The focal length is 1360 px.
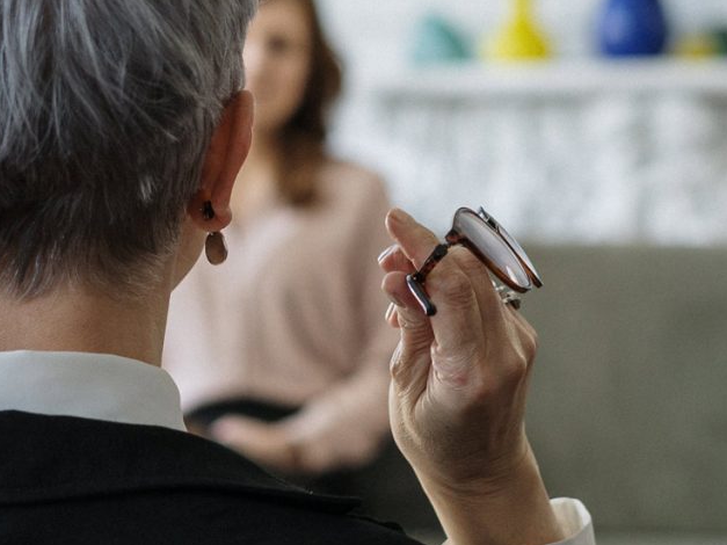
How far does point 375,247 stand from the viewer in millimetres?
2420

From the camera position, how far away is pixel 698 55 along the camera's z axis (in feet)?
10.4

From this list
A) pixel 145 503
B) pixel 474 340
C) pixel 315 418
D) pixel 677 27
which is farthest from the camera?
pixel 677 27

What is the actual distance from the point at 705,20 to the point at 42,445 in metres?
2.86

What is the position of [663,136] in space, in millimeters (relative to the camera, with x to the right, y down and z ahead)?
(718, -326, 3206)

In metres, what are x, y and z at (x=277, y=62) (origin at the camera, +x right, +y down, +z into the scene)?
(-0.16, -0.38, 2.47)

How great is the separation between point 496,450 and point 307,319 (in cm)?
161

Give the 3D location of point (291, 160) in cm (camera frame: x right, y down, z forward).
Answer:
(-13, -20, 247)

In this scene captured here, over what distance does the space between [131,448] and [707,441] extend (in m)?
1.90

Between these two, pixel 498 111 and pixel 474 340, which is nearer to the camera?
pixel 474 340

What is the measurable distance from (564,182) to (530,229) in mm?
142

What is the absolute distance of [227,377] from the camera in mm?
2387

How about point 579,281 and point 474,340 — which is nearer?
point 474,340

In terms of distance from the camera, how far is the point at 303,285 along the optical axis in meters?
2.41

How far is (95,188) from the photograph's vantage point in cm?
73

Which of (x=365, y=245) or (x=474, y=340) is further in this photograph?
(x=365, y=245)

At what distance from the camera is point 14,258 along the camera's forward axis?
0.73 m

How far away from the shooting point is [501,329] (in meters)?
0.77

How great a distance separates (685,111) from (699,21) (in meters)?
0.25

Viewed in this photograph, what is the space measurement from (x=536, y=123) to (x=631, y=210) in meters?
0.32

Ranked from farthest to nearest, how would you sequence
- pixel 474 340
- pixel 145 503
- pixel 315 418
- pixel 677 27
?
pixel 677 27 → pixel 315 418 → pixel 474 340 → pixel 145 503

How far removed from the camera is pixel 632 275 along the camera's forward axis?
8.15 ft

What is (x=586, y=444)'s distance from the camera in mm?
2427
